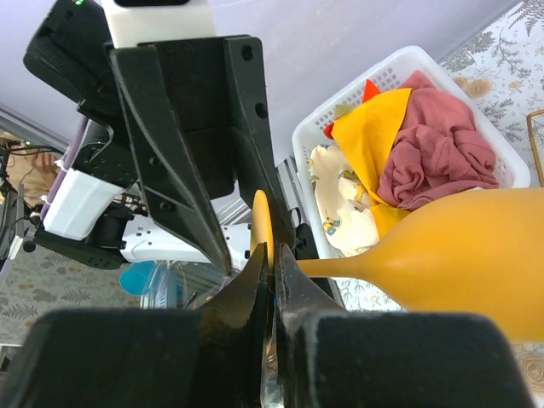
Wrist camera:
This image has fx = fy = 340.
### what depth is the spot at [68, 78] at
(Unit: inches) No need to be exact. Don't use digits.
Nine inches.

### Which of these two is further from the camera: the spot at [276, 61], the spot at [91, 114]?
The spot at [276, 61].

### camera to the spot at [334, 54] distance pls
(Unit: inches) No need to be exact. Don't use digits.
Twenty-five inches.

